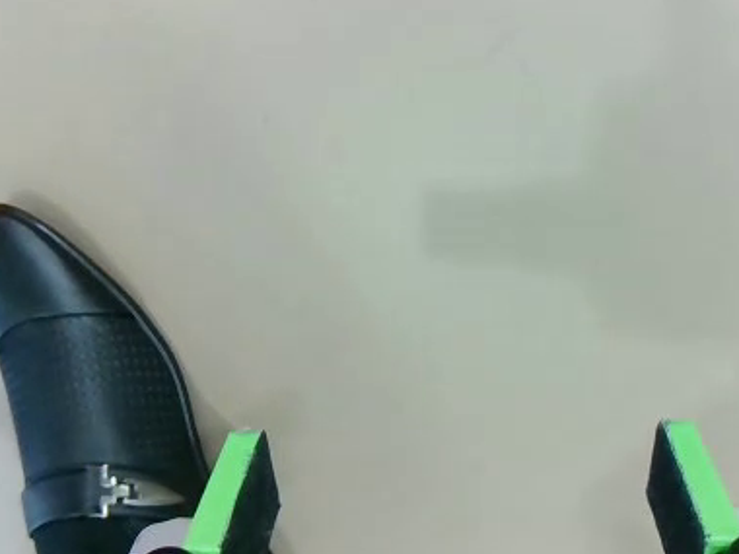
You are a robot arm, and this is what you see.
Which is the more distant of the spot at 738,63 and the spot at 529,360? Use a full sentence. Of the spot at 738,63 and the spot at 529,360, the camera is farther from the spot at 529,360.
Based on this photo, what's the distance between the spot at 362,224 and the spot at 529,360? A rough figure will do. Use a full sentence. The distance of the spot at 362,224 from the spot at 529,360 is about 4 in.
Which of the spot at 356,61 and the spot at 43,135 is at the greater distance from the camera? Use a full sentence. Measured from the camera, the farther of the spot at 356,61 and the spot at 43,135 is the spot at 43,135.
